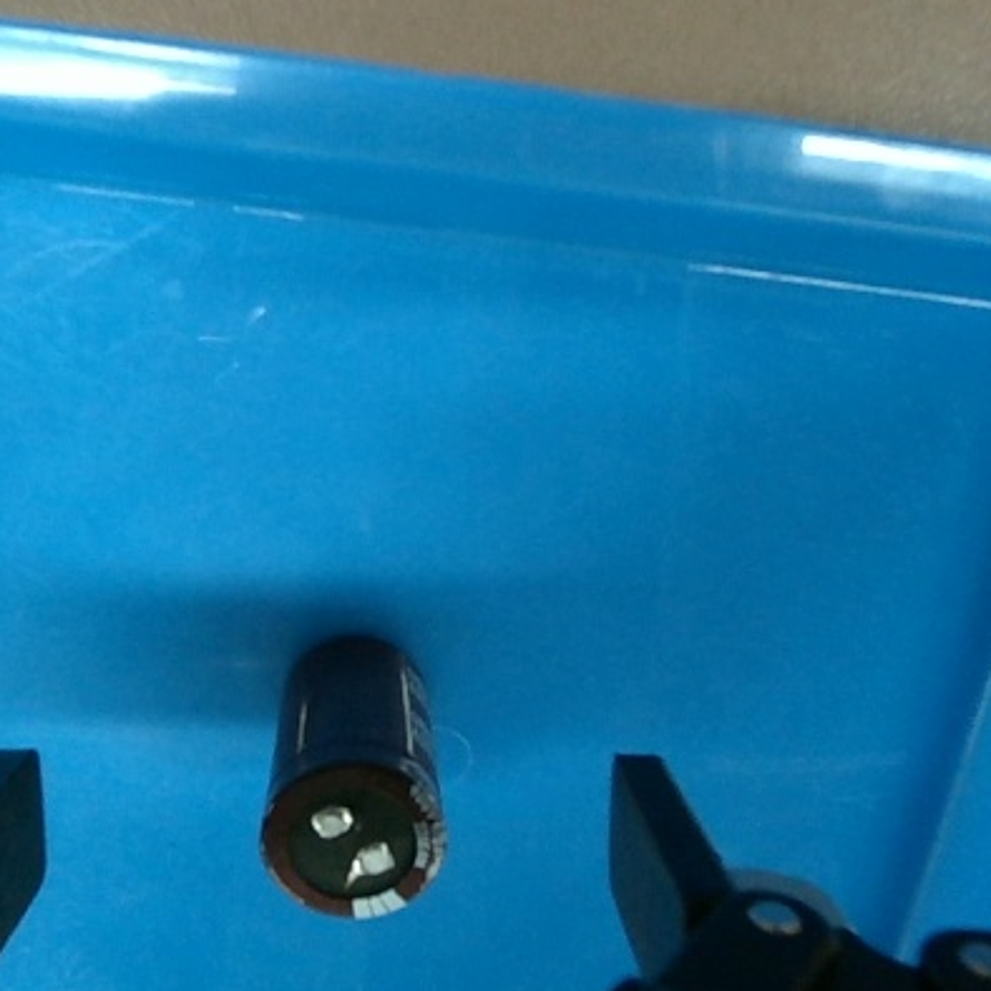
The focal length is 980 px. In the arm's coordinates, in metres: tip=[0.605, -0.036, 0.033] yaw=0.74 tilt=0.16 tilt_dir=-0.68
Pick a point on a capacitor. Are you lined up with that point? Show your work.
Capacitor: at (358, 775)
Going straight down, the gripper lands at: (326, 812)
Offset right in the picture ≈ 0.006 m
Offset up in the picture ≈ 0.012 m
Picture right, in the arm's axes = (cos(yaw), sin(yaw)) = (cos(0.74), sin(0.74)) = (0.738, 0.674)
Picture up, in the arm's axes = (-sin(yaw), cos(yaw)) = (-0.674, 0.738)
Move = offset right × picture right + offset up × picture up = 0.006 × (0.738, 0.674) + 0.012 × (-0.674, 0.738) = (-0.004, 0.013) m
New position = tip + move = (0.605, -0.036) + (-0.004, 0.013) = (0.601, -0.023) m
Distance to move = √((-0.004)² + 0.013²) = 0.014 m
Lined up (within 0.02 m)? 0.014 < 0.02, so yes
